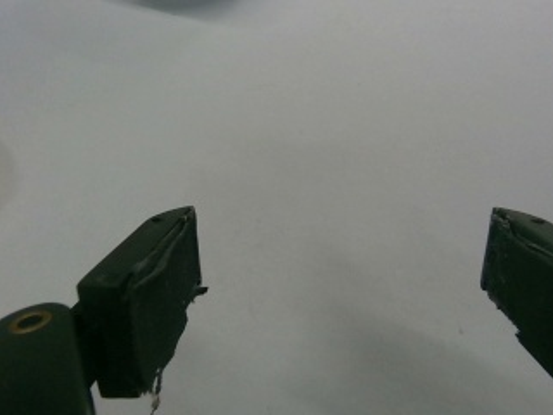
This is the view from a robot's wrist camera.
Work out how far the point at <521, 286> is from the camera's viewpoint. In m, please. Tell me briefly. About 0.076 metres.
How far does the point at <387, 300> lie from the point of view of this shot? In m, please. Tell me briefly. That's 0.142 metres.
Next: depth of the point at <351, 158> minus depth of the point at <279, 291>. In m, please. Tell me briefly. It's 0.036 metres deeper.
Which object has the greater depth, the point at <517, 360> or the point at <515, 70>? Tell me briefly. The point at <515, 70> is further away.
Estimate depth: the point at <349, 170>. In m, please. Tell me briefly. Somewhere near 0.177 metres.
